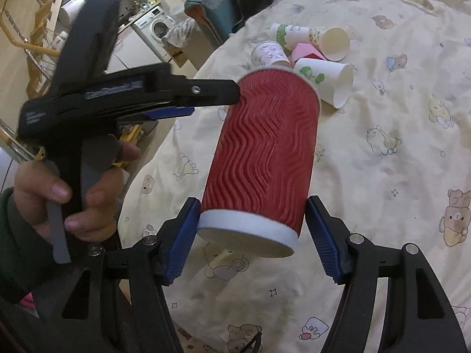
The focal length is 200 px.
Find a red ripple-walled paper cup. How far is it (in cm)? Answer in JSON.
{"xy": [258, 184], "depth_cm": 10.0}
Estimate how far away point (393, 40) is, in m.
0.303
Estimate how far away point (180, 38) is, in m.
0.797
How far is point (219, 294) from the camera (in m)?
0.190
